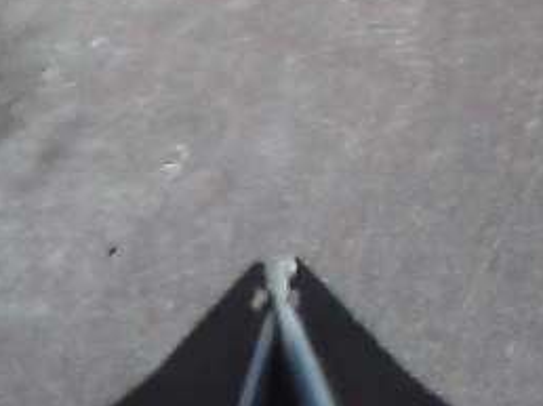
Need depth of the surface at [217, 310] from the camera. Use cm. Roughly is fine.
11

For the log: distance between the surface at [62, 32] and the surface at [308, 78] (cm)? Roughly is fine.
16

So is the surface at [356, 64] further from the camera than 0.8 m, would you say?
No

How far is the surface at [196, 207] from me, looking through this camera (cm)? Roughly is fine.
35

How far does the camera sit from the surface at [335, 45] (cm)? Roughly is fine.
42

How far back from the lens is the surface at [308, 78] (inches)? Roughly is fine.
16

